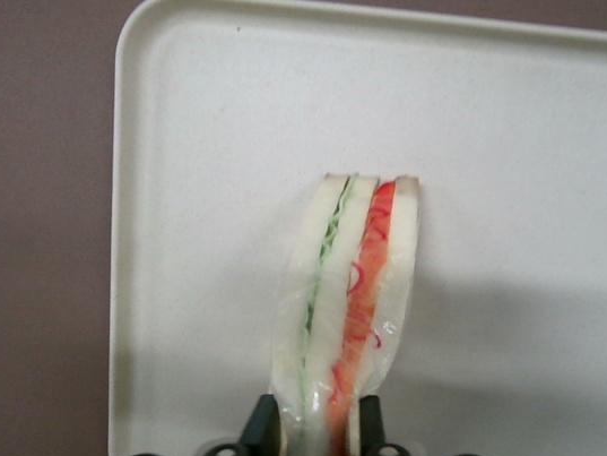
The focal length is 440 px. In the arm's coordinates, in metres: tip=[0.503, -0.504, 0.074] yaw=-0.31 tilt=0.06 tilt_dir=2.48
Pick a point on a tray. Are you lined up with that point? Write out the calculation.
Tray: at (555, 359)
Spot straight below the gripper: (321, 417)
Gap right in the picture ≈ 0.115 m
Gap up in the picture ≈ -0.001 m
Picture right, in the arm's axes = (cos(yaw), sin(yaw)) = (cos(-0.31), sin(-0.31)) = (0.952, -0.305)
Picture up, in the arm's axes = (-sin(yaw), cos(yaw)) = (0.305, 0.952)
Move = gap right × picture right + gap up × picture up = 0.115 × (0.952, -0.305) + (-0.001) × (0.305, 0.952) = (0.109, -0.036) m
Goal = tip + move = (0.503, -0.504) + (0.109, -0.036) = (0.612, -0.540) m
Distance to move = √(0.109² + (-0.036)²) = 0.115 m
Lined up (within 0.02 m)? 0.115 ≥ 0.02, so no
